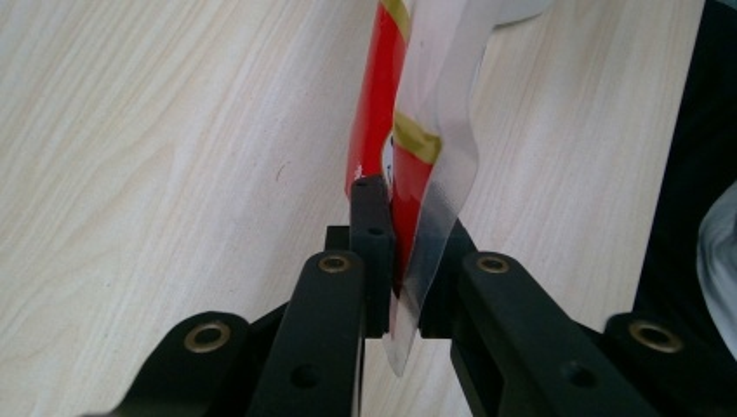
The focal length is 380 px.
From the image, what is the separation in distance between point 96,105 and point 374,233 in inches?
7.50

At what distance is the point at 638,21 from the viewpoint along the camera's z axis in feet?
0.708

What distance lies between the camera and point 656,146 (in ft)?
0.641

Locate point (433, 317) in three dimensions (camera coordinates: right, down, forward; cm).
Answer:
(1.5, 2.5, 8.5)

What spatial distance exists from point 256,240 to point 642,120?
0.210 meters

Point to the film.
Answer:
(430, 195)

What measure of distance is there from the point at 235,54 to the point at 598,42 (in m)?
0.204

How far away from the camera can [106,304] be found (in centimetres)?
17.2

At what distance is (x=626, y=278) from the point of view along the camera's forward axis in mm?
177

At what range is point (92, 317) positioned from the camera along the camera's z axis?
0.170 metres

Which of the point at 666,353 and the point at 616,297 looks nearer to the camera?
the point at 666,353

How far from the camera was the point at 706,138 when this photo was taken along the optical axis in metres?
0.278

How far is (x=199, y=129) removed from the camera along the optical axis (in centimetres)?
19.5

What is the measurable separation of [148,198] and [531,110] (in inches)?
7.92

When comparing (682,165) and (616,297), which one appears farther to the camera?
(682,165)

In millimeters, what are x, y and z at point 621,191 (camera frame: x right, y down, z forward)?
(127, -9, 189)

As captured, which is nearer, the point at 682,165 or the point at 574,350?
the point at 574,350

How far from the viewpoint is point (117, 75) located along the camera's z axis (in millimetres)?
202
